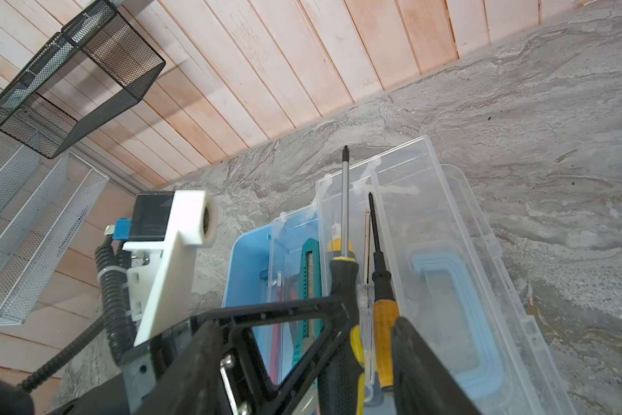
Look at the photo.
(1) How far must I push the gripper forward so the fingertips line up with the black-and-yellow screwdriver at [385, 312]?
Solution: 9 centimetres
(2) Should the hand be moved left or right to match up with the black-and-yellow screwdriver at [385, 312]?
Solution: Right
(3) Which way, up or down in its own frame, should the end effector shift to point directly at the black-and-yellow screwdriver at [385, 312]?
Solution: Down
